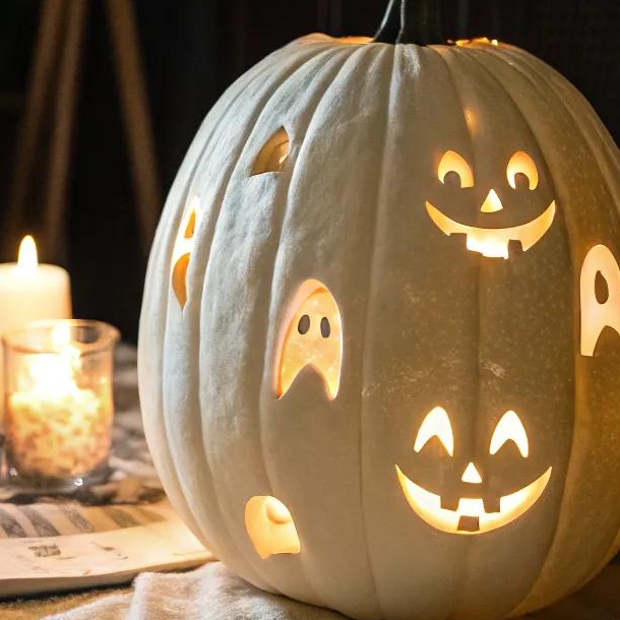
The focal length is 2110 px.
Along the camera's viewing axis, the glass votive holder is 1.20 m out.
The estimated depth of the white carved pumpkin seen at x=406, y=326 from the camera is 1.00 m.
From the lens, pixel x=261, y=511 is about 1.05 m away.
